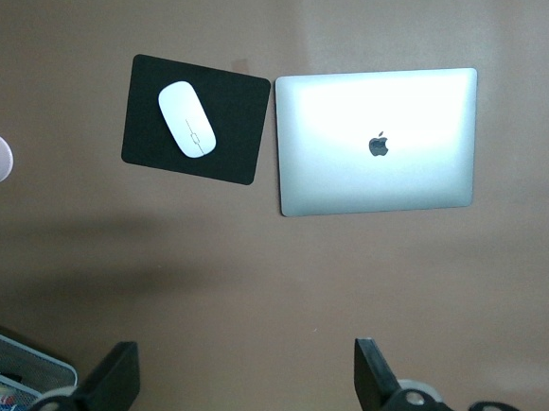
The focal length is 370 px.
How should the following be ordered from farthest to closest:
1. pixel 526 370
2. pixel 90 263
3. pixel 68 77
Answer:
pixel 526 370 > pixel 90 263 > pixel 68 77

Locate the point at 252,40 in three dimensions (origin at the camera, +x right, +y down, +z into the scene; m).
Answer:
(-0.033, -0.243, 0.538)

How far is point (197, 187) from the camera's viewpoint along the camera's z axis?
0.571 metres

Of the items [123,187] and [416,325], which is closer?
[123,187]

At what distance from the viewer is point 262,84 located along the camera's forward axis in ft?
1.800

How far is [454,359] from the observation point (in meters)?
0.631

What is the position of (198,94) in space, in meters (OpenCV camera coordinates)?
(-0.114, -0.167, 0.548)

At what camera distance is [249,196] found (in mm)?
576

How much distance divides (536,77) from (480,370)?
0.493 m

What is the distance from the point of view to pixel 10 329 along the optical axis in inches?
23.62

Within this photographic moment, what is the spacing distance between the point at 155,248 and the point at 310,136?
0.302m

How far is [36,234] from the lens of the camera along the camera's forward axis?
576 millimetres

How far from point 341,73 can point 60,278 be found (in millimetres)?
550

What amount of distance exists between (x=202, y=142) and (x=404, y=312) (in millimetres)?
432

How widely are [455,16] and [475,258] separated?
0.377m

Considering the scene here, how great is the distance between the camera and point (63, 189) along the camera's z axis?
22.29 inches

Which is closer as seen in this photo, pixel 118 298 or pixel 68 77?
pixel 68 77

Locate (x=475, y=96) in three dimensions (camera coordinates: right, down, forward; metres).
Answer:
(0.305, -0.165, 0.557)

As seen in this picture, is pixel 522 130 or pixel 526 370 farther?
pixel 526 370

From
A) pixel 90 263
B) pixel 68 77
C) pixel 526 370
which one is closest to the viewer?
pixel 68 77

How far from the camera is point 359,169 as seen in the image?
568 mm

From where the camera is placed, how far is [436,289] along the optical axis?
609 mm

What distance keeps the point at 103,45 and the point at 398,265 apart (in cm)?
56.7
